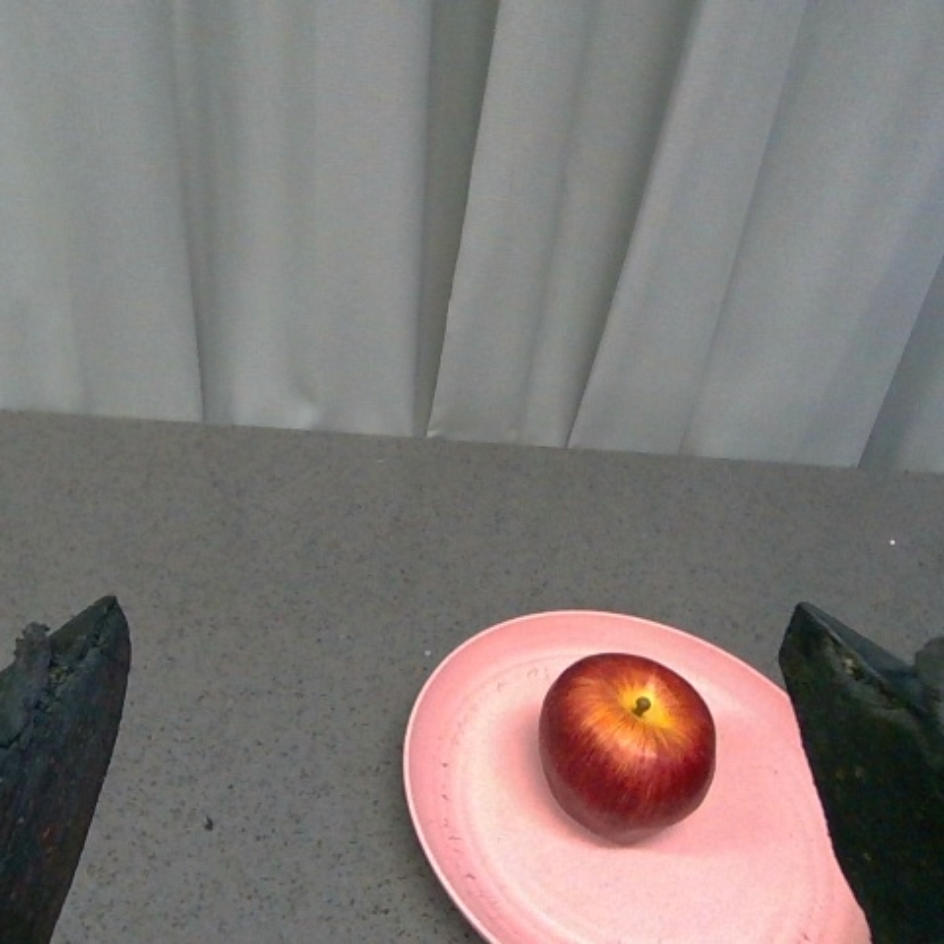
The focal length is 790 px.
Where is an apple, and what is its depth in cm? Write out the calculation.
Pixel: (624, 722)
Edge pixels: (627, 653), (627, 842)
Apparent size = 842 − 653 = 189 px
Physical size ≈ 8.4 cm
Distance from the camera = focal length × physical size ÷ apparent size = 790 × 8.4 ÷ 189 = 35.1 cm
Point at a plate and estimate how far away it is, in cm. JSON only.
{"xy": [746, 874], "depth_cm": 36.1}
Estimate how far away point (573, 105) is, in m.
0.549
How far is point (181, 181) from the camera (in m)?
0.594
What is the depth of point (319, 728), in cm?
42.8
